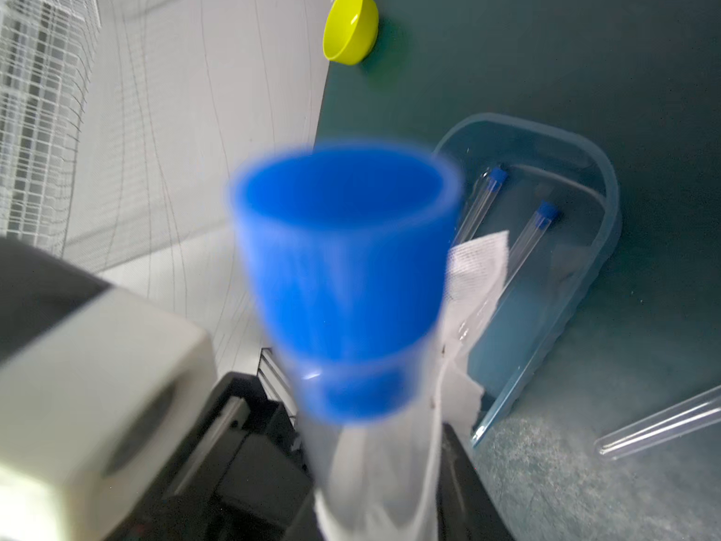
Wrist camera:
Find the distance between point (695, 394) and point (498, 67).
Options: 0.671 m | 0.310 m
0.310 m
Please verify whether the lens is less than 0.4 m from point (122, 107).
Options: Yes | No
No
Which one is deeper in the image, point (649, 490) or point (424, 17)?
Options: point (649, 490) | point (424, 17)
point (424, 17)
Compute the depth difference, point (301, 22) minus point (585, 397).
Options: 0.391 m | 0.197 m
0.391 m
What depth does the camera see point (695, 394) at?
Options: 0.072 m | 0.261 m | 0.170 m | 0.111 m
0.170 m
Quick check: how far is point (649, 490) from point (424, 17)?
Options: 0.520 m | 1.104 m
0.520 m
